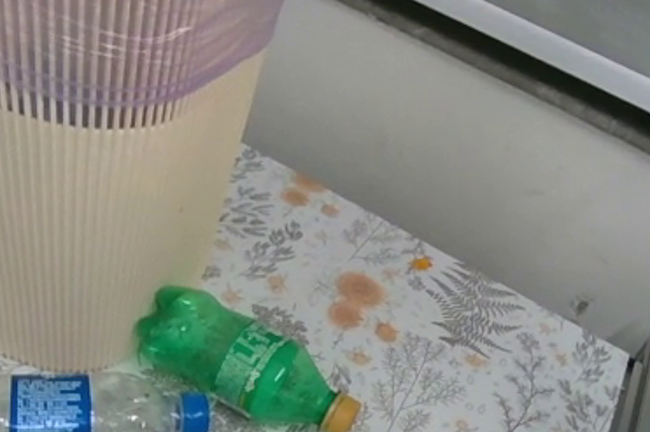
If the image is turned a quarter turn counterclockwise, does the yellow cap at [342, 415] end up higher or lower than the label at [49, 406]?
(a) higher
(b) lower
(a)
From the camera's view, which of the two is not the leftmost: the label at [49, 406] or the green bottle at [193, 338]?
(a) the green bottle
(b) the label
(a)
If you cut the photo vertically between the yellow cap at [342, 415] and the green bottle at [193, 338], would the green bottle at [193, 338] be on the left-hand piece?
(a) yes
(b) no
(a)
